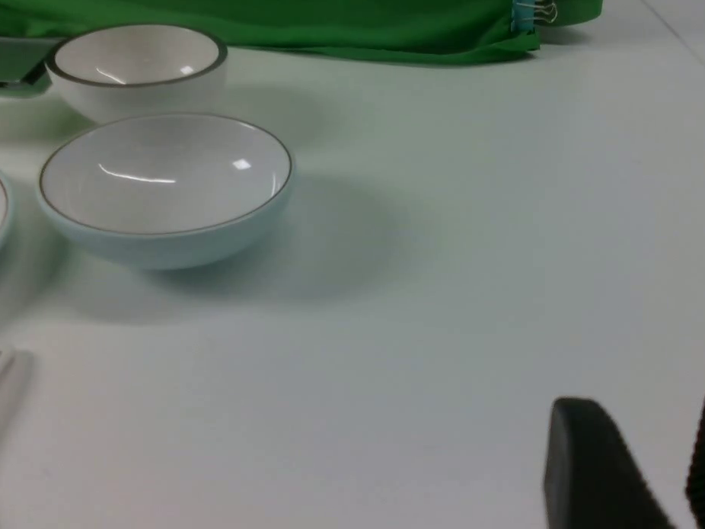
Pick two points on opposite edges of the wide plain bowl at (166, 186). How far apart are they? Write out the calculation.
Real span: about 12.4 cm
Edge pixels: (39, 191), (291, 191)
Span in pixels = 291 - 39 = 252 px
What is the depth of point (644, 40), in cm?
70.1
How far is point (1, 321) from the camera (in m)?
0.328
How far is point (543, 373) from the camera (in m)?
0.317
